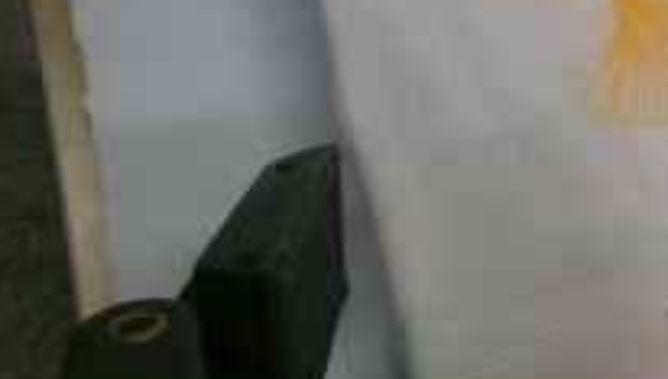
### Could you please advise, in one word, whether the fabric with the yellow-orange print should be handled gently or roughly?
Gently

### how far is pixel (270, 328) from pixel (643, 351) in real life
87 mm

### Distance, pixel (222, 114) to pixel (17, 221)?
618 mm

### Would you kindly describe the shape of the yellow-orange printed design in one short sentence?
It is fan-shaped, spreading out toward a curved edge.

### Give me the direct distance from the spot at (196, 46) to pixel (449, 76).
47 mm

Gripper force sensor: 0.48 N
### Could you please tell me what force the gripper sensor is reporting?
0.48 N

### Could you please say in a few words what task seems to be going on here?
Possibly handling or folding cloth

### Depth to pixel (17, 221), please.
688 mm

